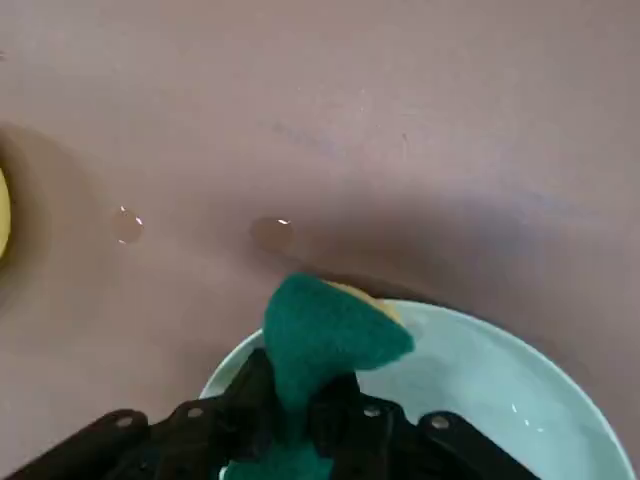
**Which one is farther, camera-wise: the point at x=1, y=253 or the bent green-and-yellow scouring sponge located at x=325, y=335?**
point at x=1, y=253

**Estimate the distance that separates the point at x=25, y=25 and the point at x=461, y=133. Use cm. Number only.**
20.4

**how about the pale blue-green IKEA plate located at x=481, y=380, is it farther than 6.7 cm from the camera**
Yes.

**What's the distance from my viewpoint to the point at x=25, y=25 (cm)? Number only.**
18.0

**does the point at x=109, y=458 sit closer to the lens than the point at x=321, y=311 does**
Yes.

